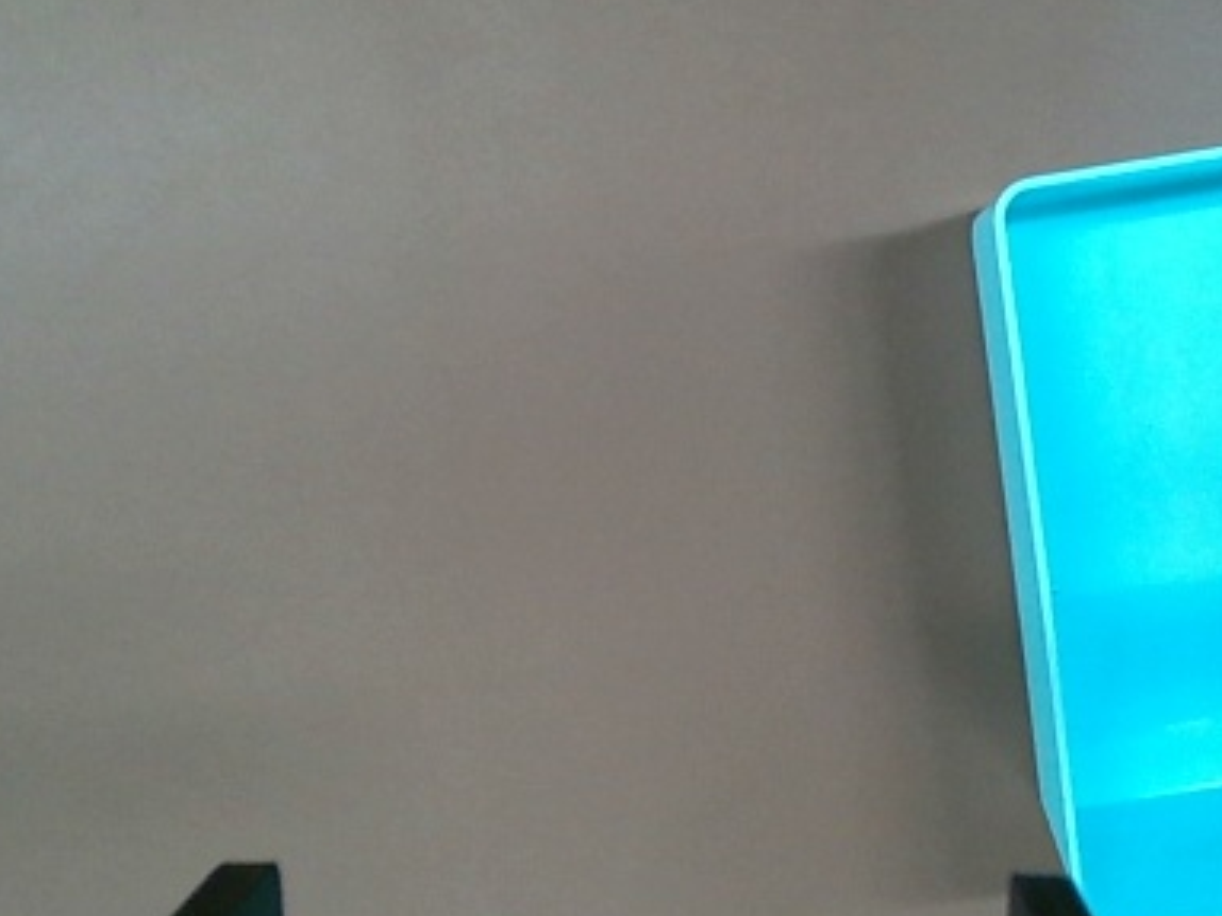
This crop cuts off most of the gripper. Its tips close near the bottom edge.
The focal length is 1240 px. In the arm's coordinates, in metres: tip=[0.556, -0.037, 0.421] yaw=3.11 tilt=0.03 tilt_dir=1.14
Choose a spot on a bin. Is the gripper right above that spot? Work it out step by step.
Bin: pixel (1051, 665)
Going straight down, the gripper lands at: (718, 440)
Gap right in the picture ≈ 0.138 m
Gap up in the picture ≈ -0.084 m
Picture right, in the arm's axes = (cos(yaw), sin(yaw)) = (cos(3.11), sin(3.11)) = (-1.000, 0.032)
Picture up, in the arm's axes = (-sin(yaw), cos(yaw)) = (-0.032, -1.000)
Move = gap right × picture right + gap up × picture up = 0.138 × (-1.000, 0.032) + (-0.084) × (-0.032, -1.000) = (-0.135, 0.088) m
Target = tip + move = (0.556, -0.037) + (-0.135, 0.088) = (0.421, 0.051) m
Length of the move = √((-0.135)² + 0.088²) = 0.161 m
Lined up (within 0.02 m)? 0.161 ≥ 0.02, so no
